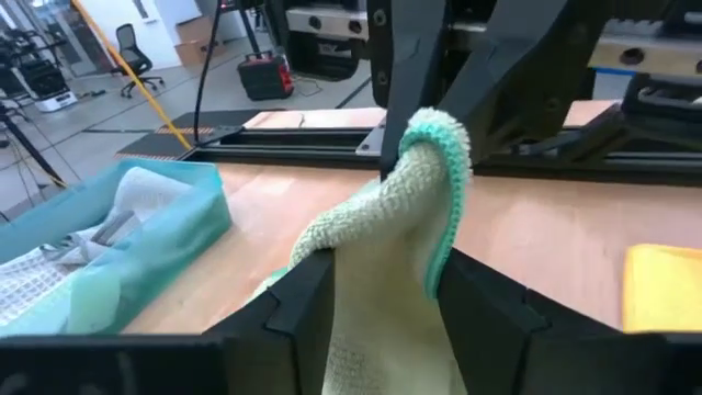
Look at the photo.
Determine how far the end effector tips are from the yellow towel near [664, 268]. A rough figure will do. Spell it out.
Twenty-two centimetres.
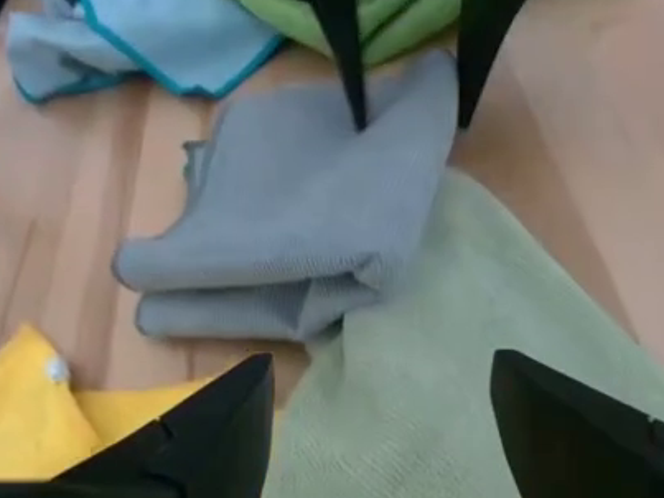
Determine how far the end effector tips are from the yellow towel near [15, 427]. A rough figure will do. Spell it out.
Twenty centimetres.
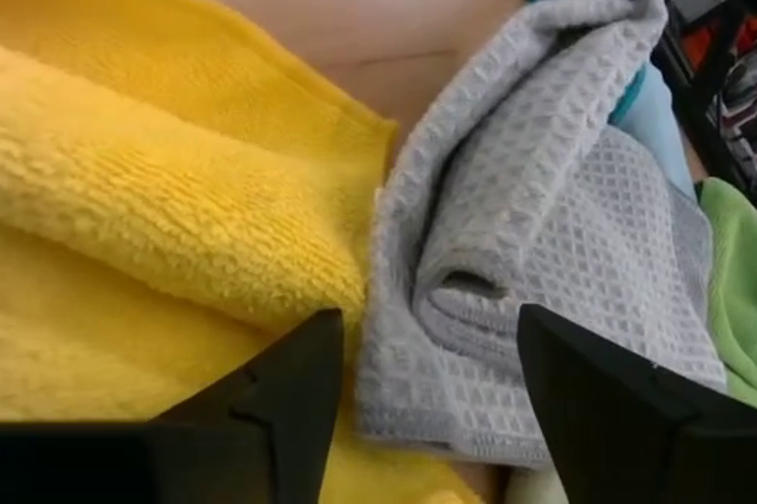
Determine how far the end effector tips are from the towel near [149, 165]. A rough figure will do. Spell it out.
Seven centimetres.
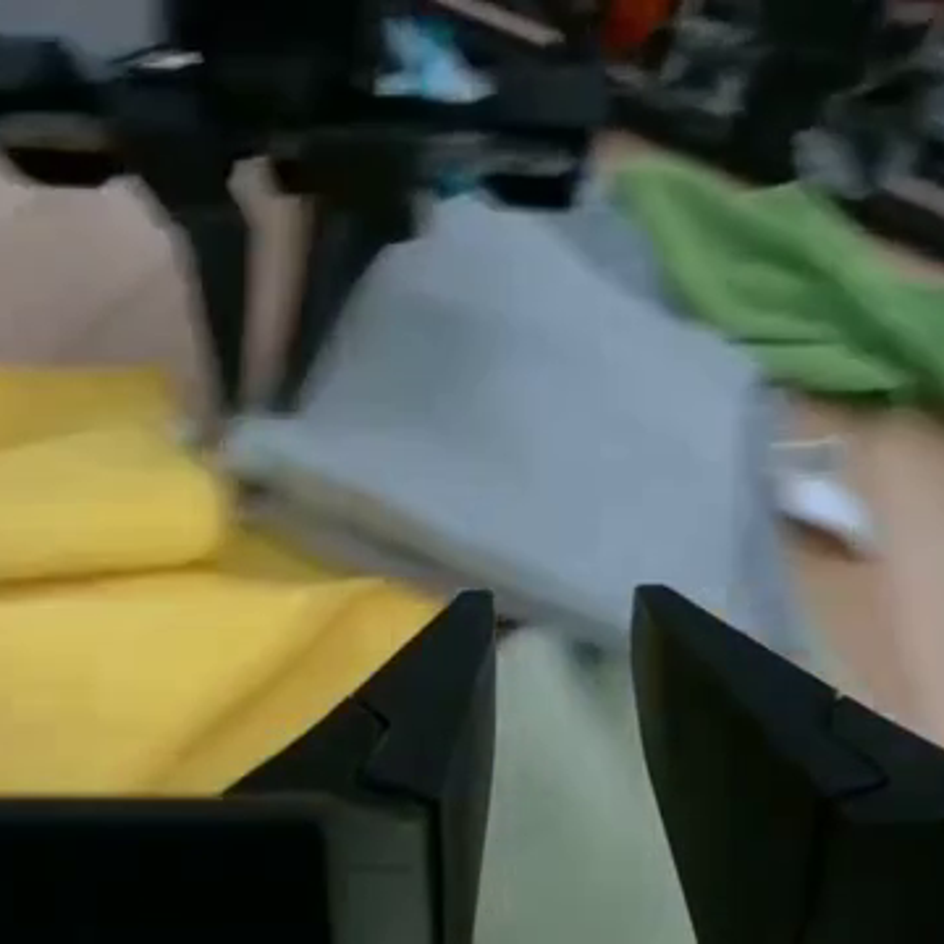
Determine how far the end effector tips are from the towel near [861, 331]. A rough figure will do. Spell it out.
Thirty-eight centimetres.
